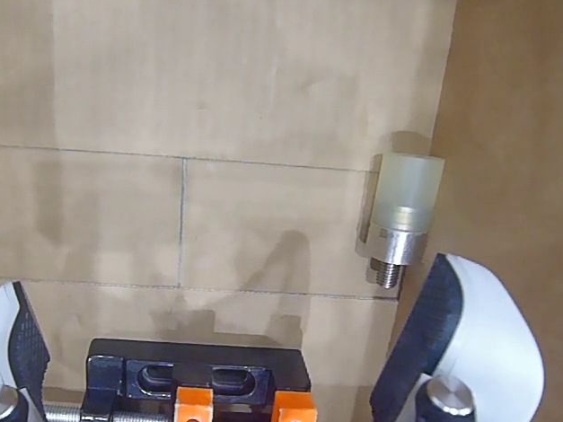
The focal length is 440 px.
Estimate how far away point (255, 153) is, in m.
0.20
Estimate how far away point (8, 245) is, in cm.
20.4
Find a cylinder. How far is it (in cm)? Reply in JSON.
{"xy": [404, 198], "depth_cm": 18.3}
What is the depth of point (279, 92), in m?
0.19
